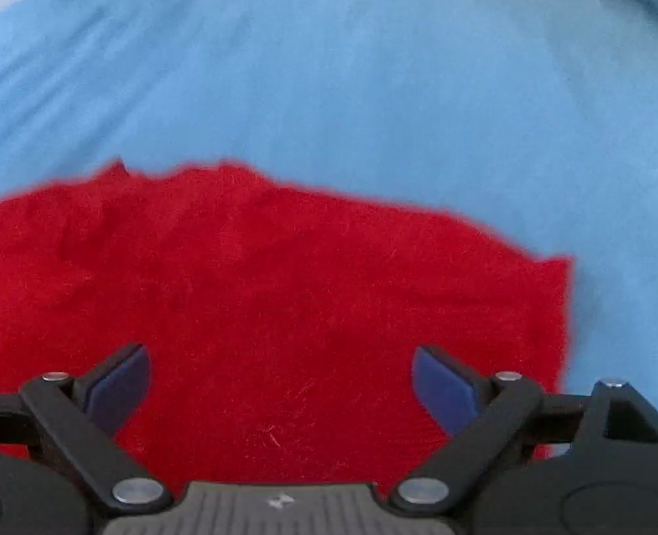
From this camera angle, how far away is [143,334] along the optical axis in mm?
209

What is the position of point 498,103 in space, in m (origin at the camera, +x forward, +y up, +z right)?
(0.348, 0.126, 0.134)

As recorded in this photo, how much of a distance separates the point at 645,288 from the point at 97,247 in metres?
0.302

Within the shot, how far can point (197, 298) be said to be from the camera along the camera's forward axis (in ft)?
0.728

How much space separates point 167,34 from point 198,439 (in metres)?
0.518

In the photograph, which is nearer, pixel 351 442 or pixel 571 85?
pixel 351 442

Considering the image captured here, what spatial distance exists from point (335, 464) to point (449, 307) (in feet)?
0.269

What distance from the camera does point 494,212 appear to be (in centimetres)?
26.2

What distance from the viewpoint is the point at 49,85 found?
18.04 inches

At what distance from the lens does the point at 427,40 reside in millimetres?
447

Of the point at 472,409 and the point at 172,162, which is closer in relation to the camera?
the point at 472,409

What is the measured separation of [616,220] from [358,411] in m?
0.193

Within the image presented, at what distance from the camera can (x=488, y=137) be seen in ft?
1.036

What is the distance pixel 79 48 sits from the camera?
21.08 inches

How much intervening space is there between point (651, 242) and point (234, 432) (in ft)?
0.801

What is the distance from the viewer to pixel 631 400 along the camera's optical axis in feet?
0.262

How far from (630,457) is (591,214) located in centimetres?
23.0

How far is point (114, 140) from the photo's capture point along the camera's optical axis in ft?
1.145

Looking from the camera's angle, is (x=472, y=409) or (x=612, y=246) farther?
(x=612, y=246)

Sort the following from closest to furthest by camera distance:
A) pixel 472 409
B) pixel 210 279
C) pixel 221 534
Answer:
pixel 221 534 < pixel 472 409 < pixel 210 279

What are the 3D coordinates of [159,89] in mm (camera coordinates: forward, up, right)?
(411, 166, -155)

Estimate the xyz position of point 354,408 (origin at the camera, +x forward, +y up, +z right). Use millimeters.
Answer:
(182, -55, 11)

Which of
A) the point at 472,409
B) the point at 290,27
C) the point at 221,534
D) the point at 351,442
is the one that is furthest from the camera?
the point at 290,27
